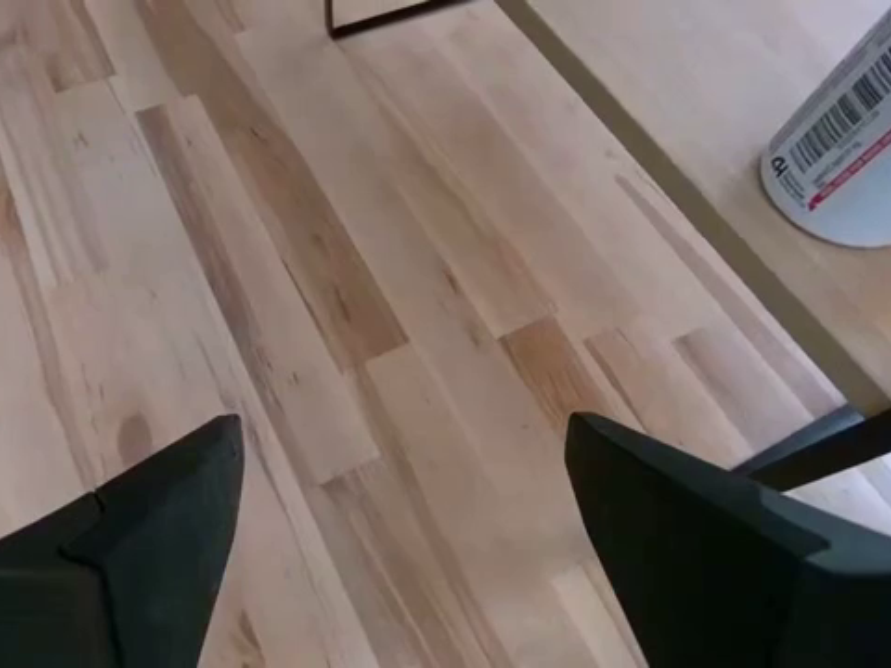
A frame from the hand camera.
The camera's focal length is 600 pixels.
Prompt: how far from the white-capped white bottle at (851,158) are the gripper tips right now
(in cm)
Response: 15.8 cm

